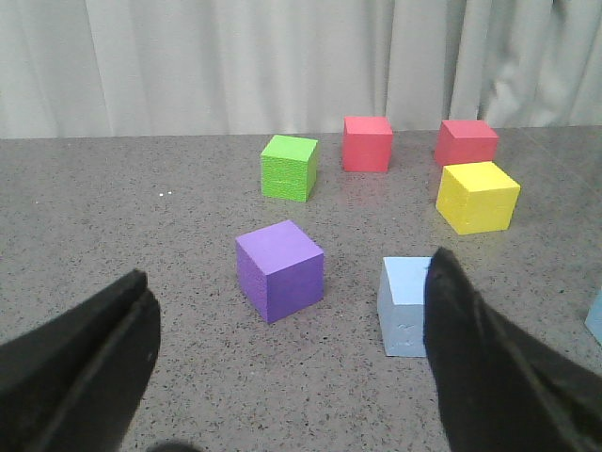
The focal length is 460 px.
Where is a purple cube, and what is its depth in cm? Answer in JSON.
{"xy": [278, 259], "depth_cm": 40.0}
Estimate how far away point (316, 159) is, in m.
0.61
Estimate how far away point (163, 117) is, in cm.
72.6
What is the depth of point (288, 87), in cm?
72.2
